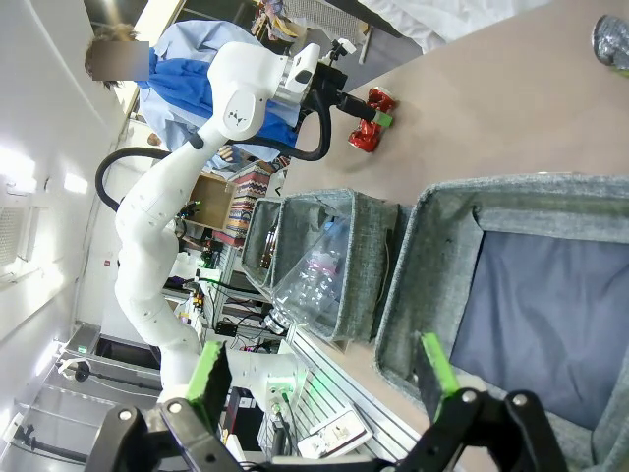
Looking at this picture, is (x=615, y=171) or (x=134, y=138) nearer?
(x=615, y=171)

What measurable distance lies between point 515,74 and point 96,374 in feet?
18.184

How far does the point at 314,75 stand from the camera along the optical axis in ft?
1.874

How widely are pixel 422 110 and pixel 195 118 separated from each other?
91.5cm

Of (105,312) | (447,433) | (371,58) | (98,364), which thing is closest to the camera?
(447,433)

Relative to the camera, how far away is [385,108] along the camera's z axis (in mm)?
639

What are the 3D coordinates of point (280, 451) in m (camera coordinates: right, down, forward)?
(-0.101, 0.613, 0.915)

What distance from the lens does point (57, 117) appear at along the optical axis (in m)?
2.727

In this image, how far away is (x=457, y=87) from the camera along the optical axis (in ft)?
1.571

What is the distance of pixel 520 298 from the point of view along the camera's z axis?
315 mm

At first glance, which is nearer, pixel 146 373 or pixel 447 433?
pixel 447 433

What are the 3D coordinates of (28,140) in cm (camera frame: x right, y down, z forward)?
(-248.9, -89.2, 225.4)

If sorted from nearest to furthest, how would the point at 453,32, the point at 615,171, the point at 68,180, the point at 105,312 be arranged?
the point at 615,171 → the point at 453,32 → the point at 68,180 → the point at 105,312

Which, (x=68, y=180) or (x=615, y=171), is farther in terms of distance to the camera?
(x=68, y=180)

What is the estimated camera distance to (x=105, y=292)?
5.229 metres

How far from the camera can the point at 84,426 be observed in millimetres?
3090

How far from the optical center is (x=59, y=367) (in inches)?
148.15

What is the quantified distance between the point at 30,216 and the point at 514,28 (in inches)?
151.62

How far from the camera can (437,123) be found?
0.508m

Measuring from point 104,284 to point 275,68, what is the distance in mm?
5912

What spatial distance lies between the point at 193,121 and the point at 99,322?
5.440m

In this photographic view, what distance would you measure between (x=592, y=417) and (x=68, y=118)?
14.090ft

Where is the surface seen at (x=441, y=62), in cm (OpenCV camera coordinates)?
(21.7, -30.9, 52.7)
